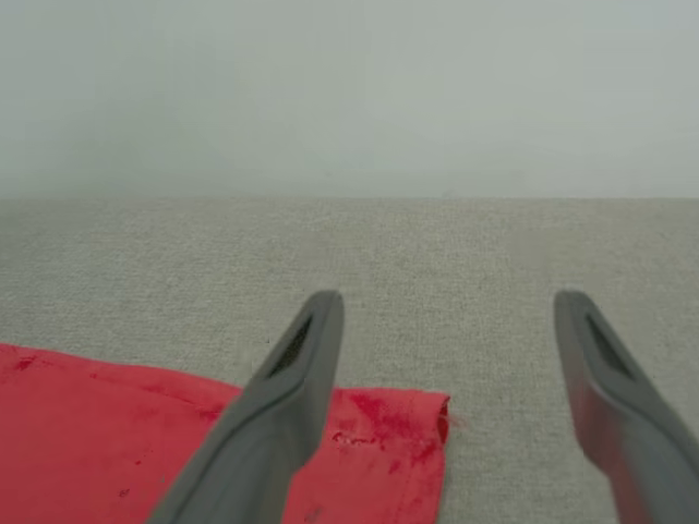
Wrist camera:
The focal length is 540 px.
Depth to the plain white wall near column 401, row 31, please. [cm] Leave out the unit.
49.0
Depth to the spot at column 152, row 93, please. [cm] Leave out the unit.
57.3
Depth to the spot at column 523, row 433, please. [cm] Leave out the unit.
20.6
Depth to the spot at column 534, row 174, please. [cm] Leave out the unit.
54.1
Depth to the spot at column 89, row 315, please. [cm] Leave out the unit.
30.4
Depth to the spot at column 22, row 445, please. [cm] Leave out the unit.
23.3
